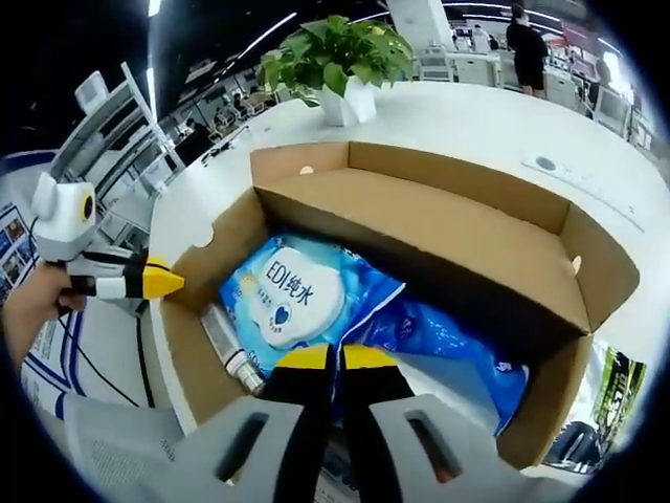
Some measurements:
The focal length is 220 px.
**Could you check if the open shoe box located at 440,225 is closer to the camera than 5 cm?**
No

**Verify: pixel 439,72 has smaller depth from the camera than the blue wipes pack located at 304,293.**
No

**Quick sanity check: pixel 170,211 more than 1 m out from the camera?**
No

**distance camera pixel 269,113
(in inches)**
Around 46.7 in.

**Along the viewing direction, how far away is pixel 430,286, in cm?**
That's 11.3 cm.

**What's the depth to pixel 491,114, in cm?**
It's about 35.5 cm away.

